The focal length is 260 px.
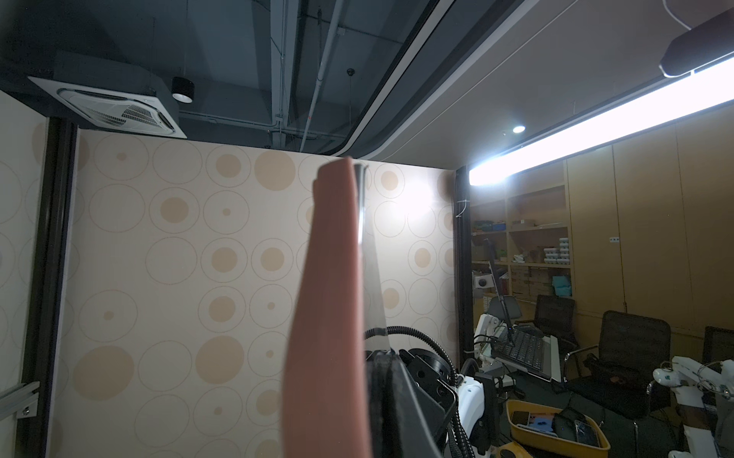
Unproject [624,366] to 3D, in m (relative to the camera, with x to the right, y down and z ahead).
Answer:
(2.062, 1.027, 2.028)

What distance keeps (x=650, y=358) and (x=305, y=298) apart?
302.7cm

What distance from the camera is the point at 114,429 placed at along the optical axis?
0.549m

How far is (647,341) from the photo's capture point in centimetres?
201.0

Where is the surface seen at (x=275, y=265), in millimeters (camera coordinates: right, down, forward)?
(-232, 90, 674)

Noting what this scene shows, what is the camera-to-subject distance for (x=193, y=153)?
0.629 m

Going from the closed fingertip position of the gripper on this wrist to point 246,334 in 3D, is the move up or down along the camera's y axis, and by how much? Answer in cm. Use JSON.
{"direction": "down", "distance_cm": 19.7}

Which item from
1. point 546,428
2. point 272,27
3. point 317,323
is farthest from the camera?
point 272,27

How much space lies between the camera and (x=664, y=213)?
2356 millimetres

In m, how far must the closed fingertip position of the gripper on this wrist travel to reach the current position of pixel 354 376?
0.044

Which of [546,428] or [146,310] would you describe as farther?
[546,428]

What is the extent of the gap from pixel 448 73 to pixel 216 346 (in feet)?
8.281

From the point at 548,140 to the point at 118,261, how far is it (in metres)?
0.986

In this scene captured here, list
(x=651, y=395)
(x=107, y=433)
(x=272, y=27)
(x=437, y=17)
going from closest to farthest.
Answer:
1. (x=107, y=433)
2. (x=437, y=17)
3. (x=651, y=395)
4. (x=272, y=27)

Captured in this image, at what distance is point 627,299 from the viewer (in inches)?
101.38

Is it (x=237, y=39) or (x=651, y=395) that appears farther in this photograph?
(x=237, y=39)

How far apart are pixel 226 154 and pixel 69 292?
425mm

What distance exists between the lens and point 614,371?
2.076 meters

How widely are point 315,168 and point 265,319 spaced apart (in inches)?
15.63

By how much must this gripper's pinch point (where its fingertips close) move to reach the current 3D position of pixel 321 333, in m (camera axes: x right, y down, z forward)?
(-0.010, -0.027, -0.035)

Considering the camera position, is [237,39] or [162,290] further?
[237,39]

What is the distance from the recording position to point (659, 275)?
236.7cm

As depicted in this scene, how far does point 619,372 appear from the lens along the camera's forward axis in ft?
6.723

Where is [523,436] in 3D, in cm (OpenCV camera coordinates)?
(67.4, 82.4, 108.4)

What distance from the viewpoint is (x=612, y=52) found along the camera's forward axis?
1.818m

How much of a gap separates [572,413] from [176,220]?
5.717 feet

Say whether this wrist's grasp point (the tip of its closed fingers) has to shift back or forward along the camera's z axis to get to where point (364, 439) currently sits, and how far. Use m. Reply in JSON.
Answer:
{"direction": "back", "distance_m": 0.040}
